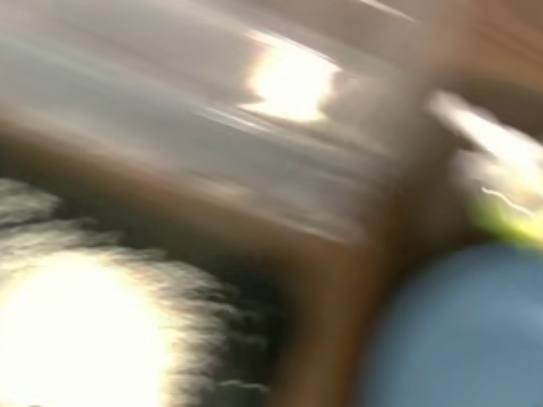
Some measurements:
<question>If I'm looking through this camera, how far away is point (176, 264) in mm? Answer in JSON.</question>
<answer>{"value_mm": 350}</answer>
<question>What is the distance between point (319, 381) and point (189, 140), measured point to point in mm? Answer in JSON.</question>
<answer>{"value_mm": 171}</answer>
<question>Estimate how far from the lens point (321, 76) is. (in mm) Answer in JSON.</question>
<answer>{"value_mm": 413}</answer>
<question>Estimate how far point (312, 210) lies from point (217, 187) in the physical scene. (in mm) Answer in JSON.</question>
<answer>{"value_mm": 63}</answer>
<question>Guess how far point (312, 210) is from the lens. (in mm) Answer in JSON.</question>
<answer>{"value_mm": 377}</answer>
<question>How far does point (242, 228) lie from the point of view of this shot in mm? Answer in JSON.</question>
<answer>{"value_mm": 368}</answer>
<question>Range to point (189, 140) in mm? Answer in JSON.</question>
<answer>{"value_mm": 380}</answer>
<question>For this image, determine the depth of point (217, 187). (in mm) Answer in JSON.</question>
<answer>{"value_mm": 375}</answer>
